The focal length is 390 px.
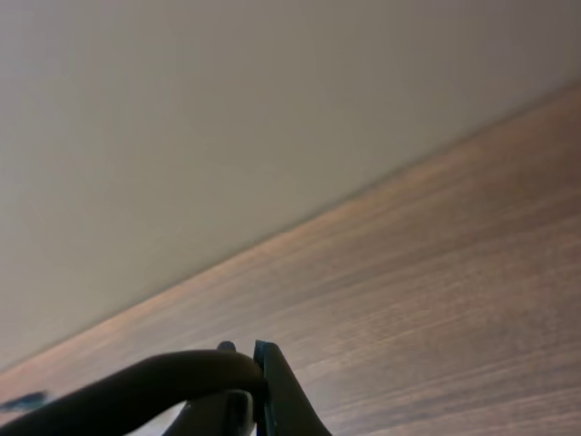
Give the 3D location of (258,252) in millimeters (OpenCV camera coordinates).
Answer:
(-40, 42, 476)

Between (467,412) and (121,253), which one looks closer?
(467,412)

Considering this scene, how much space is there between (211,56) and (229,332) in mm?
284

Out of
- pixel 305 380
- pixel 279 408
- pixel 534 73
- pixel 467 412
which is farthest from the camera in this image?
pixel 534 73

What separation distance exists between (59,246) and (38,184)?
96 millimetres

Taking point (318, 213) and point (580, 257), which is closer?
point (580, 257)

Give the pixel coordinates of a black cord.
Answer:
(134, 376)

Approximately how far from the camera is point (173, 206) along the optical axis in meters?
0.423

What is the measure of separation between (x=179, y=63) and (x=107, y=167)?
0.430 ft

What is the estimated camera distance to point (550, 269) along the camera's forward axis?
1.050ft

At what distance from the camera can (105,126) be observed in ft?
1.106

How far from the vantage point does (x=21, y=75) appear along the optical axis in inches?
11.41

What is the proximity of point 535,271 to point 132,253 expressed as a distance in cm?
40.9

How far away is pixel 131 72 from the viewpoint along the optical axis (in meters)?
0.308

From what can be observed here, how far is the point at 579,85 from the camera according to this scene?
394 millimetres

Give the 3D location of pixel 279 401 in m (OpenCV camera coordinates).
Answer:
(-0.002, 0.030, 0.064)

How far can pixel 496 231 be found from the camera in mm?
354

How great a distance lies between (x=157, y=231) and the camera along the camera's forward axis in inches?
17.57
